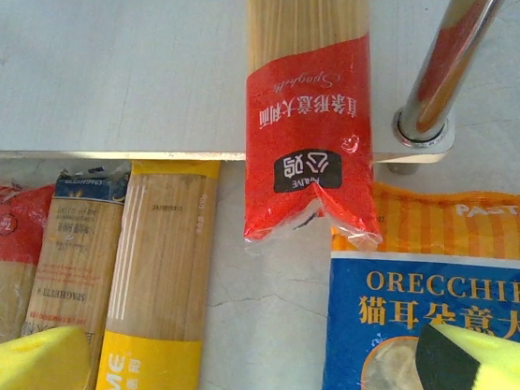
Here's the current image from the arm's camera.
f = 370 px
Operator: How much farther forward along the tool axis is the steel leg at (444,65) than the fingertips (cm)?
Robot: 9.3
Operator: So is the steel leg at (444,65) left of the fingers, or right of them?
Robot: right
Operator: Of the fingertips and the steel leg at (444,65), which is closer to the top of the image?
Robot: the steel leg at (444,65)
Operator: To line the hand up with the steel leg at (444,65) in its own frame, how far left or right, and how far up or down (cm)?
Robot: right 8.0, up 5.8
